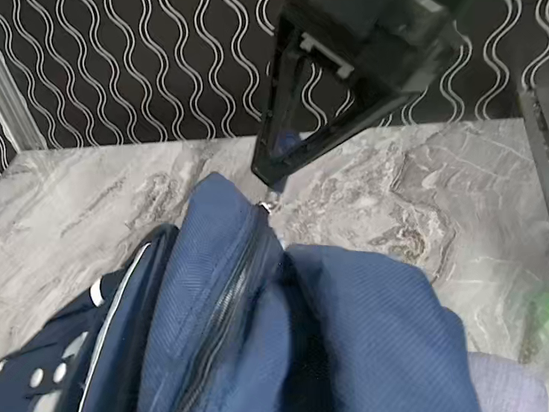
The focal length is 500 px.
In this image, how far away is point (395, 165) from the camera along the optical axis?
622 mm

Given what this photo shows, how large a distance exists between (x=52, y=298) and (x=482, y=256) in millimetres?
442

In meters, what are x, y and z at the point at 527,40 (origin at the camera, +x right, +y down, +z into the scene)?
(0.265, -0.167, 0.646)

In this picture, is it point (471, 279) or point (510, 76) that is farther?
point (510, 76)

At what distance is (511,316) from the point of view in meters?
0.46

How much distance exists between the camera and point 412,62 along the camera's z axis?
22.5 cm

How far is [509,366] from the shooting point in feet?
1.29

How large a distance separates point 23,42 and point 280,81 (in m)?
0.63

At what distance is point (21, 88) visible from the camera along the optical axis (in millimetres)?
773

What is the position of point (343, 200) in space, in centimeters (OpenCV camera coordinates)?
(6.8, -0.4, 58.9)

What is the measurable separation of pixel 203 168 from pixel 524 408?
437mm

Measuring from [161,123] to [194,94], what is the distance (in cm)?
7.6

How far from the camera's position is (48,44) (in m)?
0.72

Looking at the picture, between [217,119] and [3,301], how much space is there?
39.6 centimetres

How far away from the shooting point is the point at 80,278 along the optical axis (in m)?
0.55

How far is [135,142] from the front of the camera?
80.4 centimetres

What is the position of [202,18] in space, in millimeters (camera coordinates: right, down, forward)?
(-100, -230, 675)

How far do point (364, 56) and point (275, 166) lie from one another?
0.08m

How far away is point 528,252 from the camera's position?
0.51 m

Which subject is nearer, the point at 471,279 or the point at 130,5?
the point at 471,279
